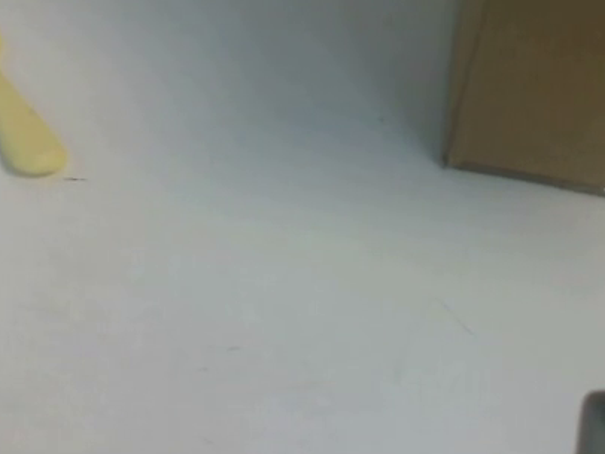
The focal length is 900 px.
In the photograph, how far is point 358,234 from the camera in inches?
13.66

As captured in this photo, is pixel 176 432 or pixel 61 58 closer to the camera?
pixel 176 432

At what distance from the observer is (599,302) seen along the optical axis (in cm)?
33.0

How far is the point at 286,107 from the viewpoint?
415mm

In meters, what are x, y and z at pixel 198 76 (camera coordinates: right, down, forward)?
(-0.049, -0.071, 0.429)

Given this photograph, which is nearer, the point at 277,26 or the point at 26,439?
the point at 26,439

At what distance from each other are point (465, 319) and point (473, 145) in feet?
0.30

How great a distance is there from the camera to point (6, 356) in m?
0.28

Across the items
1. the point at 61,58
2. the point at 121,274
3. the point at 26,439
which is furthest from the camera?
the point at 61,58

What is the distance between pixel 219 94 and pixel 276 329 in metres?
0.15

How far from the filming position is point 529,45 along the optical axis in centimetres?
33.9

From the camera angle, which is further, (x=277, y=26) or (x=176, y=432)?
(x=277, y=26)

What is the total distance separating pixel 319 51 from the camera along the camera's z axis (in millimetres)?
461

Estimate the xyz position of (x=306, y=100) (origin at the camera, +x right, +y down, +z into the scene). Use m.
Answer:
(0.002, -0.059, 0.421)

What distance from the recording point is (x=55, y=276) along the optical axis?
0.31 metres

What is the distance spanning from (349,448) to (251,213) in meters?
0.12

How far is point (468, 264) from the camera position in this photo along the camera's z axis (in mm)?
340

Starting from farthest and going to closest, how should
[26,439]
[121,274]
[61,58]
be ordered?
[61,58]
[121,274]
[26,439]

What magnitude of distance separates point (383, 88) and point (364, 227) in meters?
0.11

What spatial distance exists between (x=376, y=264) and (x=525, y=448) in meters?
0.09

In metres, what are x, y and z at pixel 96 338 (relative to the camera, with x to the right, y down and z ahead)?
(-0.067, 0.036, 0.291)

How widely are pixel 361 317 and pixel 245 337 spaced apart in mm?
42

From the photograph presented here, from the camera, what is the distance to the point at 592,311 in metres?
0.33
